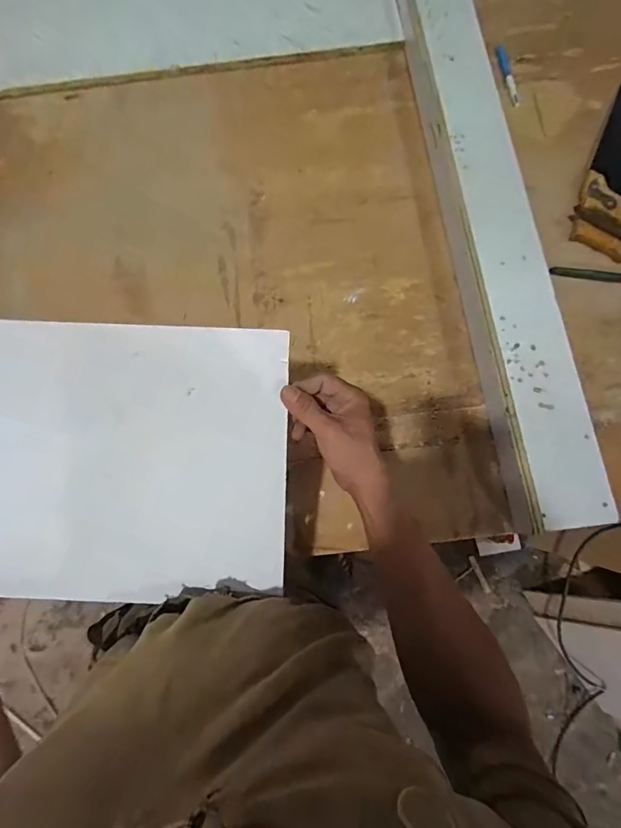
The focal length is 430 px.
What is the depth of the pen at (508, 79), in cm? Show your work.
Opposite edges: (498, 45), (517, 106)
True size parallel to the image plane ~ 11.9 cm
Apparent size = sqrt((517 - 498)**2 + (106 - 45)**2) = 64 px
Distance = focal length * true size / apparent size = 430 * 11.9 / 64 = 80.0 cm
